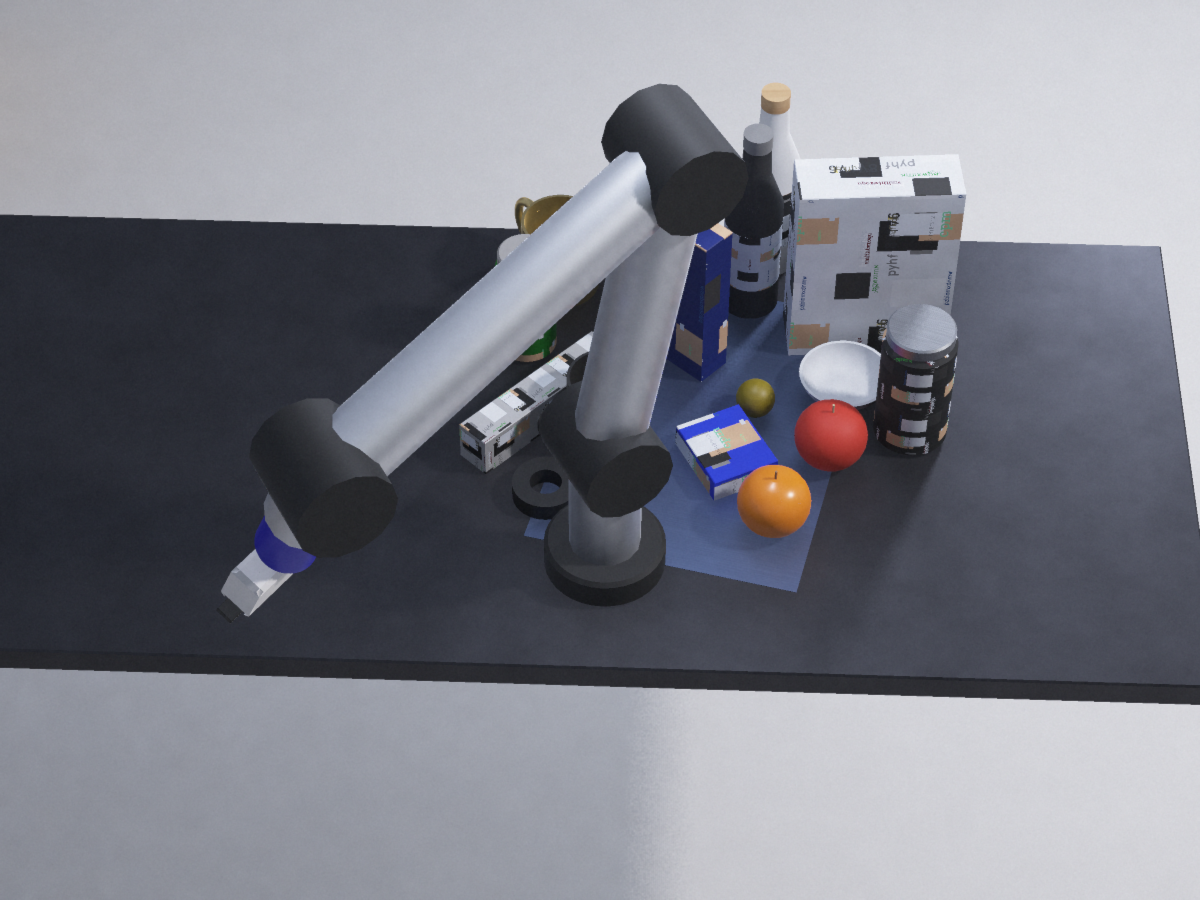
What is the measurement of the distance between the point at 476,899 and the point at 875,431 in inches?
36.78

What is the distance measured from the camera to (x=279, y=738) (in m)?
3.664

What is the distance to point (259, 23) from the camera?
4.627 meters

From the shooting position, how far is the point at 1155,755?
365.0cm

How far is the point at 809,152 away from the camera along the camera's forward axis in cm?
442.2

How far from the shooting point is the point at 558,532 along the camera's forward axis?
9.086 ft

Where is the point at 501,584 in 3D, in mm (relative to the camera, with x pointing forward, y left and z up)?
(2771, 95, -130)

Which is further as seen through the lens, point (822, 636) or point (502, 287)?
point (822, 636)

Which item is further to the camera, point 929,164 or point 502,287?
point 929,164

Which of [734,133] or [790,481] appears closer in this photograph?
[790,481]

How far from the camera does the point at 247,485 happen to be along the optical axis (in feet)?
9.371

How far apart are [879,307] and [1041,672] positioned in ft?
1.456

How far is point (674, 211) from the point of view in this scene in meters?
2.414

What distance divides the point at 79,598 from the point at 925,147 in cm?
204.2

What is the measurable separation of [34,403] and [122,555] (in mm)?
232

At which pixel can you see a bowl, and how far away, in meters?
(841, 373), 2.957 meters

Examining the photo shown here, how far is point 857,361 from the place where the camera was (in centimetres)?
295.9

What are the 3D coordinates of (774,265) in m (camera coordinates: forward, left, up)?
(2.974, -0.181, 0.191)
